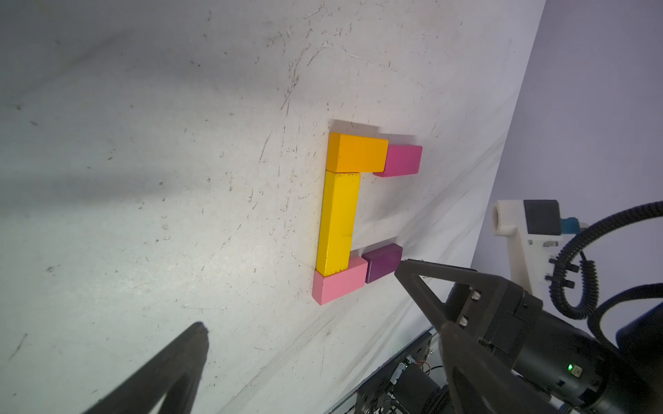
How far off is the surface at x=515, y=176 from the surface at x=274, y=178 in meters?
0.535 m
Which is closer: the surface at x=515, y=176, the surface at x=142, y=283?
the surface at x=142, y=283
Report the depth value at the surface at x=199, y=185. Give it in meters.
0.144 m
